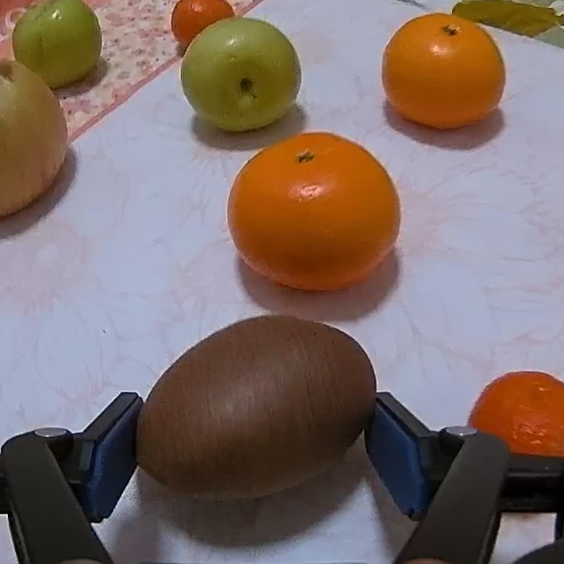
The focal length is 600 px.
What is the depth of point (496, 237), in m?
0.22
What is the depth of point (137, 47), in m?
0.34
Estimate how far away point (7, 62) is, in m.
0.23
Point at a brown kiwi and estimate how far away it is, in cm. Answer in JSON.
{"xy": [255, 405], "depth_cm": 12.1}
